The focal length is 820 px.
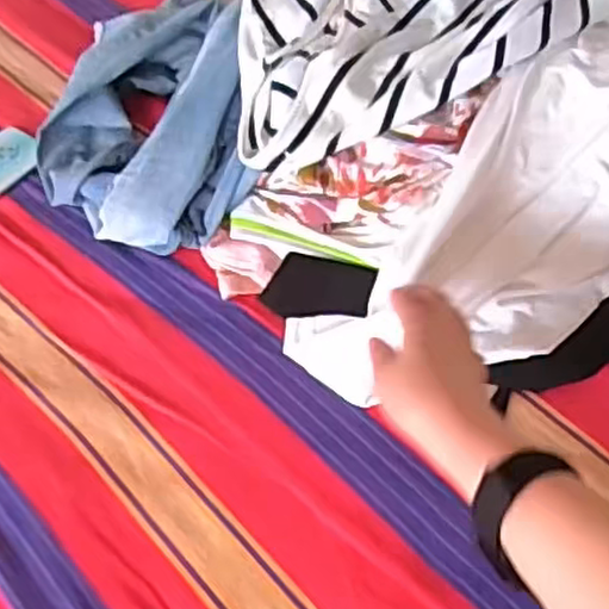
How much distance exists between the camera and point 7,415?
655mm

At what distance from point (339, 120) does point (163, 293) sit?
8.25 inches

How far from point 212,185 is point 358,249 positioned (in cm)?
14.6

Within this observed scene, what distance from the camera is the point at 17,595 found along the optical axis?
56.6 centimetres

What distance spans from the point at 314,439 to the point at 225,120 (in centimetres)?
29.3

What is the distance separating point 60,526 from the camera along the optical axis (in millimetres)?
594

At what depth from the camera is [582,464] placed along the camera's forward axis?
0.574 m

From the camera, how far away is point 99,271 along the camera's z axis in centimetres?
73.9

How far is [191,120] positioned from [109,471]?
0.305 metres

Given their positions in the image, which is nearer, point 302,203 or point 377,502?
point 377,502

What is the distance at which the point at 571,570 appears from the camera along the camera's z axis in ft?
1.226

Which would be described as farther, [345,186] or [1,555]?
[345,186]

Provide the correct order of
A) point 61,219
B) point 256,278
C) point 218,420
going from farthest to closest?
point 61,219, point 256,278, point 218,420

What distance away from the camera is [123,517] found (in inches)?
23.43

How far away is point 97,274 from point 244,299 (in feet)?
0.453

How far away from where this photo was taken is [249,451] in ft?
2.023

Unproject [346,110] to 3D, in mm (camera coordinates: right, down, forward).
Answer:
(35, -162, 684)

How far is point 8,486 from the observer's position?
61.8 cm

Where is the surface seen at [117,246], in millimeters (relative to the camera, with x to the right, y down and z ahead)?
(-167, -53, 751)

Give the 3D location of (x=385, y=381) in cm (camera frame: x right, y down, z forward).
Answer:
(5.0, 4.8, 50.7)

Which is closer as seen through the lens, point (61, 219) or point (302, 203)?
point (302, 203)

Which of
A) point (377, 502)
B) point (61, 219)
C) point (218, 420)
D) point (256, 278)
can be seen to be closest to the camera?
point (377, 502)

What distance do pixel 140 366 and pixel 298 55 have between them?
295 millimetres
